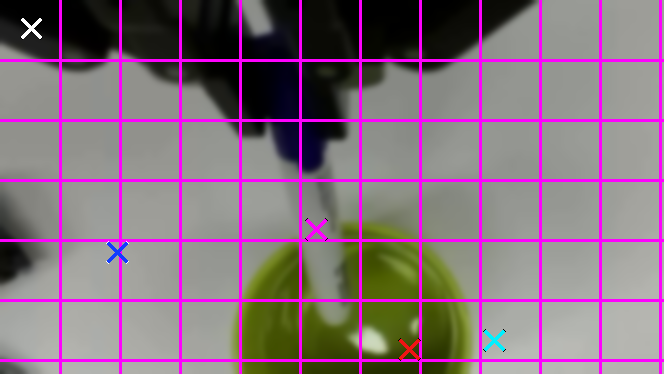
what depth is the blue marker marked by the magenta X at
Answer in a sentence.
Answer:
The depth is 207 millimeters.
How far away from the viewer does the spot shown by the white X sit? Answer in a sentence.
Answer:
It's about 117 millimeters away.
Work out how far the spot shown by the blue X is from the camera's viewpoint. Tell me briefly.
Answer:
Maybe 336 millimeters.
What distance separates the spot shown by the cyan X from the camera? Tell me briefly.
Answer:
Maybe 306 millimeters.
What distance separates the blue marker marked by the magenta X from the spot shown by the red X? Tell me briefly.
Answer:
Somewhere around 122 millimeters.
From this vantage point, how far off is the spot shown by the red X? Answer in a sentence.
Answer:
The spot shown by the red X sits about 301 millimeters away.
